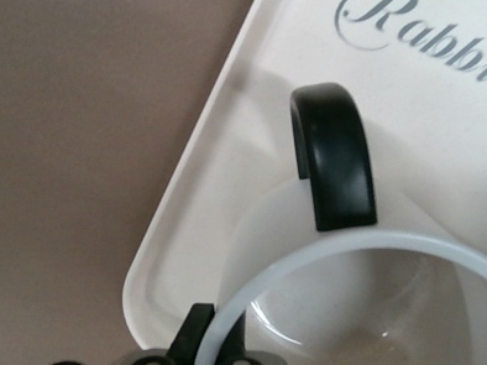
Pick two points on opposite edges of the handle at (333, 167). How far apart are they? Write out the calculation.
Physical span: about 3.8 cm
Endpoints: (322, 84), (342, 226)
Span in pixels = sqrt((342 - 322)^2 + (226 - 84)^2) = 143 px
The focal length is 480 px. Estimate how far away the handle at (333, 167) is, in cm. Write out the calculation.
Depth = focal length * physical span / span in pixels = 480 * 3.8 / 143 = 12.8 cm
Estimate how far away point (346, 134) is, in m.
0.118
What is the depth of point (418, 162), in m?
0.195
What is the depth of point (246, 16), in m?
0.190
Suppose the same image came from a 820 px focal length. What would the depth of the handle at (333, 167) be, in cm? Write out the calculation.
Depth = focal length * physical span / span in pixels = 820 * 3.8 / 143 = 21.8 cm
